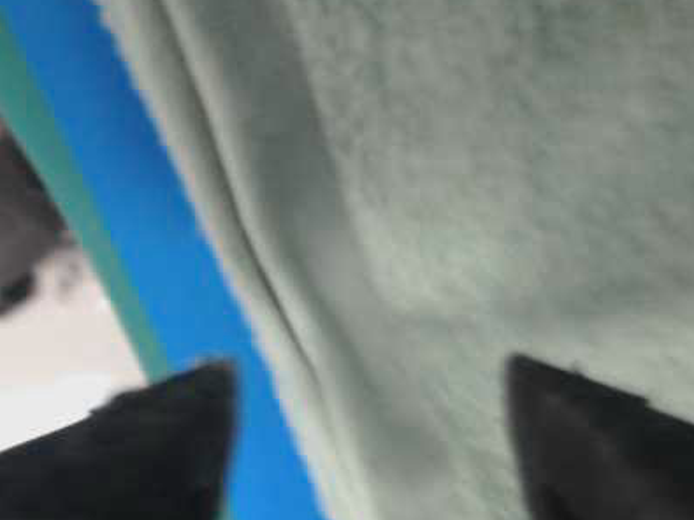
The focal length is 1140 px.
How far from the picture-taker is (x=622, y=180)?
0.182 metres

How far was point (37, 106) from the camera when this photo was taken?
0.209 metres

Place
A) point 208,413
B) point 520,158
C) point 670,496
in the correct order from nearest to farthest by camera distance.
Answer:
point 670,496, point 208,413, point 520,158

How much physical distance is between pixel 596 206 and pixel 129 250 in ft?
0.287

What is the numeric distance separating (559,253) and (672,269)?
0.060 ft

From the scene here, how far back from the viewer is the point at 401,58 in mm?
183

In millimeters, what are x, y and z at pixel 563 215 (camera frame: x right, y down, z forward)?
(35, -7, 186)

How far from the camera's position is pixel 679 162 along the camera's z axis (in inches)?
7.07

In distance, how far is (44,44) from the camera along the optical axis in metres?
0.204

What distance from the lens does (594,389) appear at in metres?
0.131

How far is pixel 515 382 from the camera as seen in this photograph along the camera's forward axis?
0.145m

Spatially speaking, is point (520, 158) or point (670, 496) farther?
point (520, 158)

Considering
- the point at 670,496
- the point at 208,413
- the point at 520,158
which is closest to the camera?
the point at 670,496

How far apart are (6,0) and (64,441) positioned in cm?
11.7

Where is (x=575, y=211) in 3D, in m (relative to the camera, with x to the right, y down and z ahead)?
(0.037, -0.008, 0.185)

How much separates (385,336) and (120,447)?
0.336ft

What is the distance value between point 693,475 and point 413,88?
0.320 ft

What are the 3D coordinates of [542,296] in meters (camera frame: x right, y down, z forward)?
(0.033, 0.006, 0.192)

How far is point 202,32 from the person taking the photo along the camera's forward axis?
0.610 feet

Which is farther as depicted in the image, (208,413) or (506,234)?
(506,234)

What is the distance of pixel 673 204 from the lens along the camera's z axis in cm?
18.2

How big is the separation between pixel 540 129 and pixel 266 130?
0.045m

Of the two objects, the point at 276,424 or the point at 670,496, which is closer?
the point at 670,496
